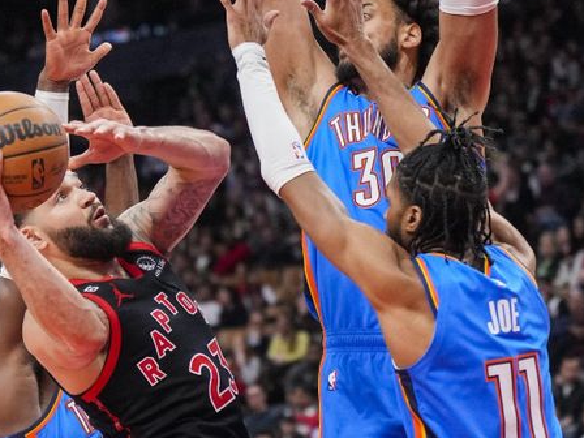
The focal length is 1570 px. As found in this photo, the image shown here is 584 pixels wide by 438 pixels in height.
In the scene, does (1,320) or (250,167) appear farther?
(250,167)

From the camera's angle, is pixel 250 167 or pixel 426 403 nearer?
pixel 426 403

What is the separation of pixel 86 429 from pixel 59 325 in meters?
1.16

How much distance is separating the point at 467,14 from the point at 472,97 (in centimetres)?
30

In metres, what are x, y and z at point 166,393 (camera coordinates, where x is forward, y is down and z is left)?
(4.66, 0.52, 0.37)

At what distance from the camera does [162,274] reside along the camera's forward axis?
5017mm

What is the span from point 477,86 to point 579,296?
831 centimetres

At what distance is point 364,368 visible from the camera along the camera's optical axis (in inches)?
189

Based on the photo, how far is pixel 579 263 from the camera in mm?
14289

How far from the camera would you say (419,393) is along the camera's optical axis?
4.13m

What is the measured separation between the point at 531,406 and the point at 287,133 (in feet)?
3.23

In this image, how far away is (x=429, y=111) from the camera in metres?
4.91

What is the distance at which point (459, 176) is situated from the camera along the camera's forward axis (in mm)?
4244

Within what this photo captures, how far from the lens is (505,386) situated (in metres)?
4.10

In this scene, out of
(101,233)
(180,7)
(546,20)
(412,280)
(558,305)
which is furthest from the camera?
(180,7)

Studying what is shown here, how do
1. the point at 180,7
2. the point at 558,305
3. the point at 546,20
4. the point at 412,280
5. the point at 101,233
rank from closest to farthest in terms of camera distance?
the point at 412,280
the point at 101,233
the point at 558,305
the point at 546,20
the point at 180,7

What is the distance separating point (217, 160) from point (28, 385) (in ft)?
3.25

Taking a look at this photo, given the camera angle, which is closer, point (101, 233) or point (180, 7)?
point (101, 233)

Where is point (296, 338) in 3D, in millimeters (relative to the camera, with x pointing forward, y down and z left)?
(14737, 1116, -42)

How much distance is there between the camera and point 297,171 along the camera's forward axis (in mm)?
4259

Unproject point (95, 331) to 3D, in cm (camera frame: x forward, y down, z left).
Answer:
(448, 32, 56)

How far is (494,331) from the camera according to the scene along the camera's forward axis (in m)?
4.11

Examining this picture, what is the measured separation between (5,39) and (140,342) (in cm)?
2211
